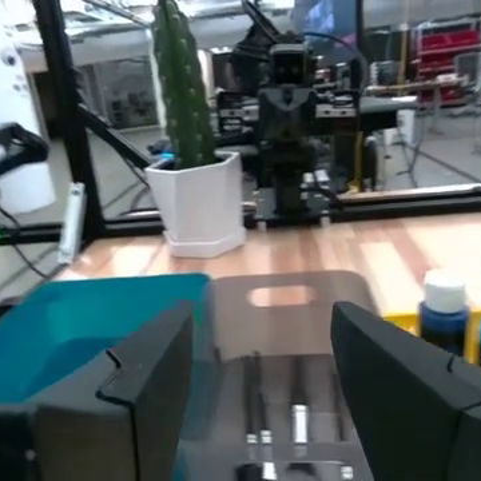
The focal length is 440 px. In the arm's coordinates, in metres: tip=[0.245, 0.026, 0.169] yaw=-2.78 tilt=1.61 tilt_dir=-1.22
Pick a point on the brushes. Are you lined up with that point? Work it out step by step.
Brushes: pixel (266, 434)
Spot straight below the gripper: below the picture
Gap right in the picture ≈ -0.001 m
Gap up in the picture ≈ 0.154 m
Picture right, in the arm's axes = (cos(yaw), sin(yaw)) = (cos(-2.78), sin(-2.78)) = (-0.935, -0.354)
Picture up, in the arm's axes = (-sin(yaw), cos(yaw)) = (0.354, -0.935)
Move = gap right × picture right + gap up × picture up = -0.001 × (-0.935, -0.354) + 0.154 × (0.354, -0.935) = (0.055, -0.144) m
Goal = tip + move = (0.245, 0.026) + (0.055, -0.144) = (0.300, -0.118) m
Length of the move = √(0.055² + (-0.144)²) = 0.154 m
Lined up (within 0.02 m)? 0.154 ≥ 0.02, so no
